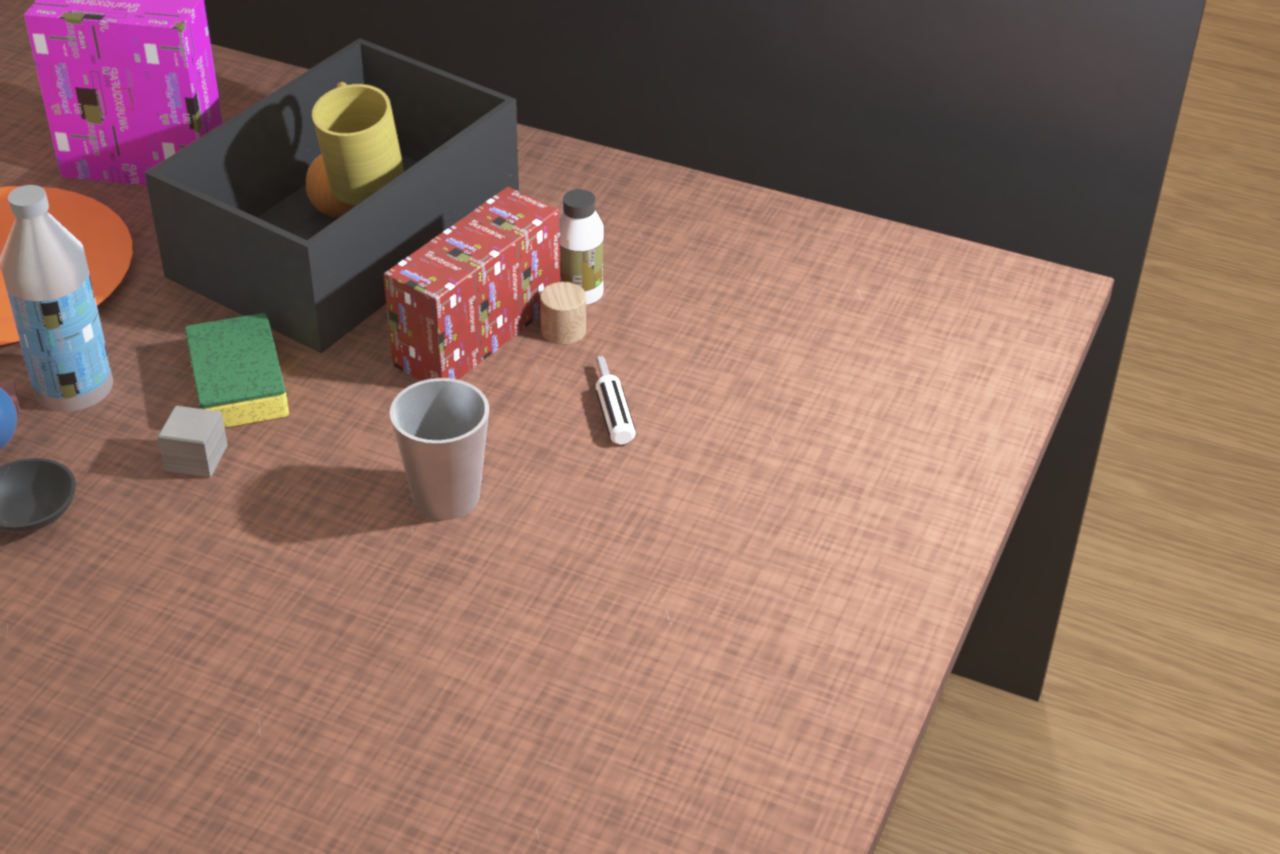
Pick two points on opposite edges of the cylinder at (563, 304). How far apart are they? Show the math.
True size ≈ 5.6 cm
Edges: (563, 282), (563, 343)
Size in the image = 343 − 282 = 61 px
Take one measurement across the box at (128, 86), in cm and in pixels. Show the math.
True size ≈ 17.1 cm
Edges: (43, 99), (214, 73)
Size in the image = √((214 − 43)² + (99 − 73)²) = 173 px
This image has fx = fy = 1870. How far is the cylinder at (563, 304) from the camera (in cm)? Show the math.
Depth = focal length × true size ÷ size in the image = 1870 × 5.6 ÷ 61 = 171.7 cm
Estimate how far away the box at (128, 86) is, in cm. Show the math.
Depth = focal length × true size ÷ size in the image = 1870 × 17.1 ÷ 173 = 184.8 cm
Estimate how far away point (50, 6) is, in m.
1.813
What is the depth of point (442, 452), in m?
1.493
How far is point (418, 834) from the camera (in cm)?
132.0
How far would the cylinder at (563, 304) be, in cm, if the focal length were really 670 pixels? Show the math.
Depth = focal length × true size ÷ size in the image = 670 × 5.6 ÷ 61 = 61.5 cm
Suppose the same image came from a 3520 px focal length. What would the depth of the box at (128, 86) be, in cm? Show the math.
Depth = focal length × true size ÷ size in the image = 3520 × 17.1 ÷ 173 = 347.9 cm
